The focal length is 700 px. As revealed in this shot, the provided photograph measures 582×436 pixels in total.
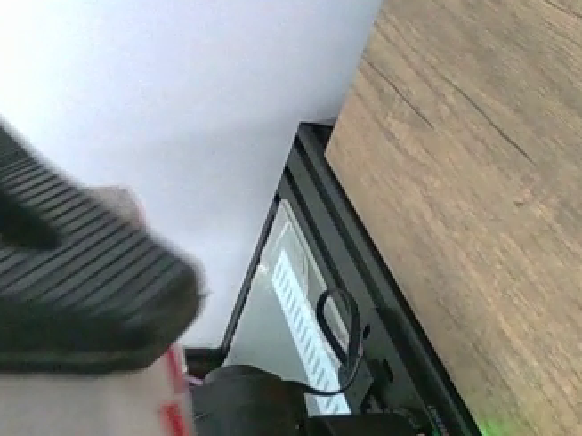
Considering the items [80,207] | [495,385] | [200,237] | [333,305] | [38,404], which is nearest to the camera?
[38,404]

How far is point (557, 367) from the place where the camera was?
30.6cm

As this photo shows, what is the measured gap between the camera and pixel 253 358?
0.652m

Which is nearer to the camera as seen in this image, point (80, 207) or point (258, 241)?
point (80, 207)

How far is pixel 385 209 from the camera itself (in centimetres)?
45.1

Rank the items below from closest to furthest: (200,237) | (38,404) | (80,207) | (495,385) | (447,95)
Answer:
(38,404)
(80,207)
(495,385)
(447,95)
(200,237)

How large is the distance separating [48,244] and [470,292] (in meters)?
0.316

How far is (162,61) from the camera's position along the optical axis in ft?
1.719

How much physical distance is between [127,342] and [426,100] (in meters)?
0.376

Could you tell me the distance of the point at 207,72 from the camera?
1.776 feet

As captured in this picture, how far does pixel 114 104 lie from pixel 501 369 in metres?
0.348

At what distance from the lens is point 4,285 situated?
0.063m

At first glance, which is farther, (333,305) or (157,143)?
(157,143)

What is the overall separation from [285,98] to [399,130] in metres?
0.158

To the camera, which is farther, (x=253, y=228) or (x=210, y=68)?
(x=253, y=228)

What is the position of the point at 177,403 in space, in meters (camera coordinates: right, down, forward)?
(-0.013, 0.021, 0.076)

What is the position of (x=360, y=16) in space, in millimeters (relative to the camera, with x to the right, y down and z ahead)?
(53, -155, 548)

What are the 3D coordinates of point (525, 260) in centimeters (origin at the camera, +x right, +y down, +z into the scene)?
(11.0, 2.0, 33.0)

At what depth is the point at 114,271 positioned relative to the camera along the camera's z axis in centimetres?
6.9

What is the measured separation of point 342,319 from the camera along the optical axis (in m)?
0.484

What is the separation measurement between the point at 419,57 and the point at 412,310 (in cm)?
15.3

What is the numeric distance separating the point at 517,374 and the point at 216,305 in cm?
41.7

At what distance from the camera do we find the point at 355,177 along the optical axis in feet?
1.618
